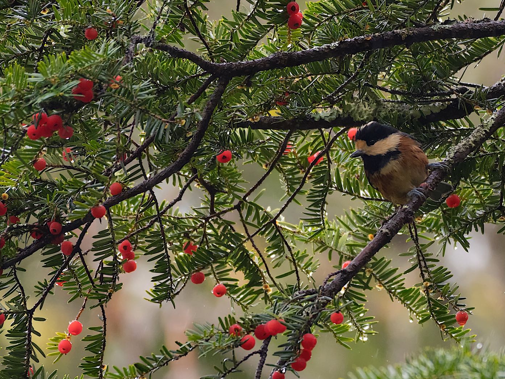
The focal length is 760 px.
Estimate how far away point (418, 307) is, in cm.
51.4
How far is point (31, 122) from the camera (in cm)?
36.6
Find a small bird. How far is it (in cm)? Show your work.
Pixel: (395, 163)
Edges: (357, 131), (439, 200)
Size in the image = sqrt((439 - 357)^2 + (200 - 131)^2) = 107 px
Actual size: about 8.5 cm
Depth = focal length * actual size / size in the image = 760 * 8.5 / 107 = 60.4 cm
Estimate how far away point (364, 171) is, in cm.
61.7
